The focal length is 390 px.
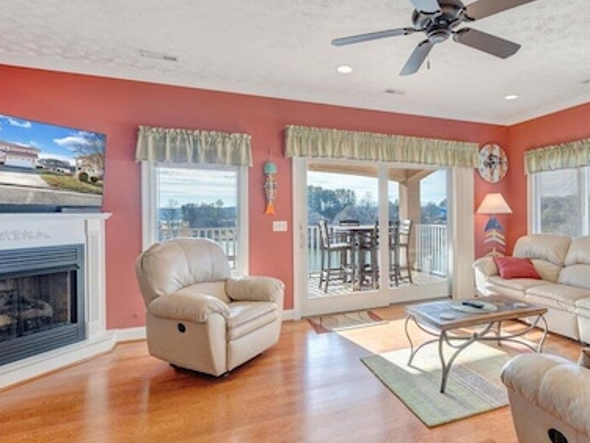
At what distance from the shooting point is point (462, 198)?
17.2 ft

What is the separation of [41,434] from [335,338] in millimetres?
2305

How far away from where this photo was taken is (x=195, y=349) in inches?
122

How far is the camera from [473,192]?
5277mm

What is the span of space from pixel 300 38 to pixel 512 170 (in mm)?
3953

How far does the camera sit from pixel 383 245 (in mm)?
5081

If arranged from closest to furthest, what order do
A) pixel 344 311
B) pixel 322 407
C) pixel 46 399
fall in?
pixel 322 407
pixel 46 399
pixel 344 311

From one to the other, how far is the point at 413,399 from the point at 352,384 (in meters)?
0.50

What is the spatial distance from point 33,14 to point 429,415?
3.88 m

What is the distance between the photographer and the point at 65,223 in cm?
380

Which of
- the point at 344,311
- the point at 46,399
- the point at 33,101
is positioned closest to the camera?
the point at 46,399

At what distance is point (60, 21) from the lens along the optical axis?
323 centimetres

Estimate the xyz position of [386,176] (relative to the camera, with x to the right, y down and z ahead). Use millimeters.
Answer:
(1280, -609, 5101)

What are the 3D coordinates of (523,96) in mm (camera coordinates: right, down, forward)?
(2838, -1549, 4358)

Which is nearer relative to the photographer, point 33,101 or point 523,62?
point 523,62

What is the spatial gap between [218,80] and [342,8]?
6.63 feet

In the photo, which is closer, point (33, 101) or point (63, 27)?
point (63, 27)

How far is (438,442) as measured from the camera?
6.78 feet

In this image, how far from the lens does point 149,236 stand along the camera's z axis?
4.36 meters

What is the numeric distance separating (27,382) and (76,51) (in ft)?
9.01

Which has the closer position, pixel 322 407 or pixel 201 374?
pixel 322 407

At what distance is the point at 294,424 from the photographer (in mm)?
2394

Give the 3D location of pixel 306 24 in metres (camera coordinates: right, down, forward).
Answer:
(0.12, -1.50, 2.96)
